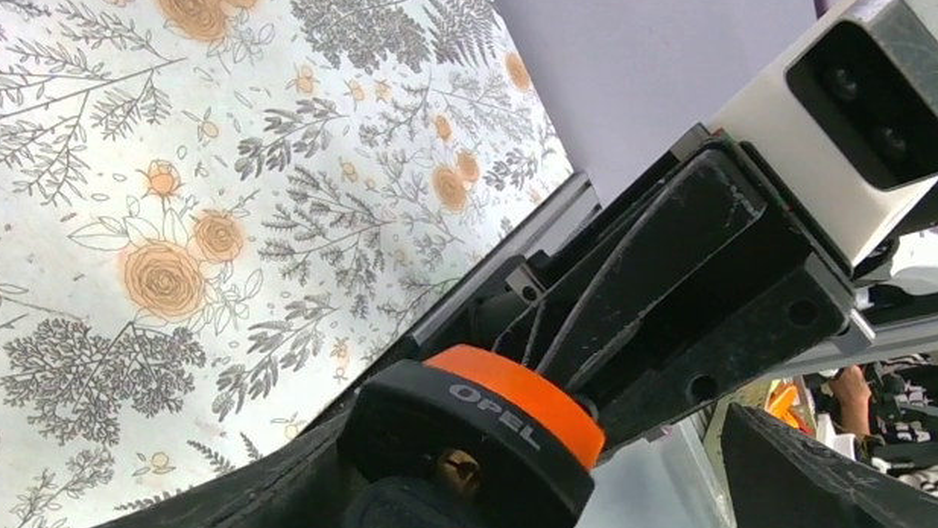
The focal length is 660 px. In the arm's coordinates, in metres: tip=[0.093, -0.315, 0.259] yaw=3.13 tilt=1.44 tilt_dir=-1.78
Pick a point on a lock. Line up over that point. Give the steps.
Lock: at (461, 407)
Where the gripper would land: (65, 525)
Gap right in the picture ≈ -0.035 m (measured in the arm's xy plane; from this camera angle, the point appears right of the landing spot)
Gap up in the picture ≈ -0.007 m (measured in the arm's xy plane; from this camera angle, the point appears above the landing spot)
Picture right, in the arm's axes = (cos(yaw), sin(yaw)) = (cos(3.13), sin(3.13)) = (-1.000, 0.012)
Picture up, in the arm's axes = (-sin(yaw), cos(yaw)) = (-0.012, -1.000)
Move = gap right * picture right + gap up * picture up = -0.035 * (-1.000, 0.012) + (-0.007) * (-0.012, -1.000) = (0.035, 0.007) m
New position = tip + move = (0.093, -0.315) + (0.035, 0.007) = (0.128, -0.308) m
Length of the move = sqrt(0.035^2 + 0.007^2) = 0.036 m
Already lined up (within 0.02 m)? 0.036 >= 0.02, so no
